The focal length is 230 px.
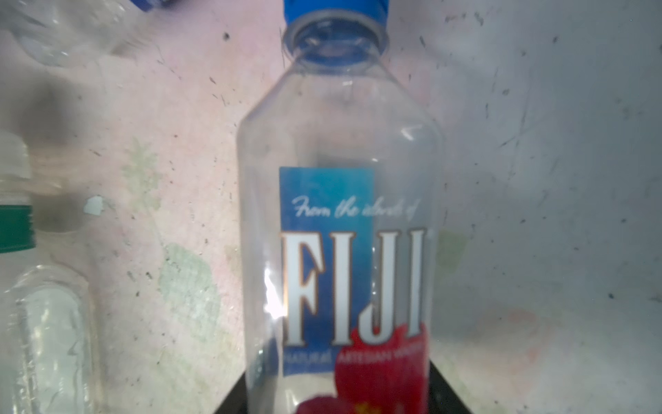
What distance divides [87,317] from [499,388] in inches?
8.74

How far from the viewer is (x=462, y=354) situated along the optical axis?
0.390 ft

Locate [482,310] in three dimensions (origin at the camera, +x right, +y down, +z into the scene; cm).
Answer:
(7.3, 4.4, 11.7)

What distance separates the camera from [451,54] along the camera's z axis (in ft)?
0.357

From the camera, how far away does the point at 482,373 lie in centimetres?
11.9

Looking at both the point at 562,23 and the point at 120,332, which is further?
the point at 120,332

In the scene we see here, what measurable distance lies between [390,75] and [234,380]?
167 millimetres

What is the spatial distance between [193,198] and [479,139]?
0.472 feet

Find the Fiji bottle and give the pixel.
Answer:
(336, 179)

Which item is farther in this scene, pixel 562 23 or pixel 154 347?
pixel 154 347

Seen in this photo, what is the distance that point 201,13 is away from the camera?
0.368 feet

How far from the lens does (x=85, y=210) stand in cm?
12.3

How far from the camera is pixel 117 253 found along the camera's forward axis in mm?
123

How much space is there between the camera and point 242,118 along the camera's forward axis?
115mm

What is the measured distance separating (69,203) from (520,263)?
0.233 meters

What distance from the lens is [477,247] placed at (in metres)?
0.115

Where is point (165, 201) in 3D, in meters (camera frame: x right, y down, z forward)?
(-0.089, -0.007, 0.120)
